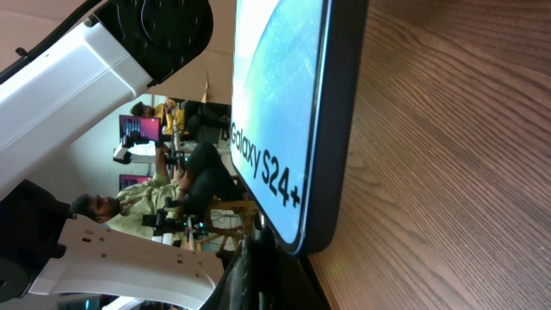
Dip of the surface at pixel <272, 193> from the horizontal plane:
7°
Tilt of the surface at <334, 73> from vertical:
12°
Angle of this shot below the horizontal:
25°
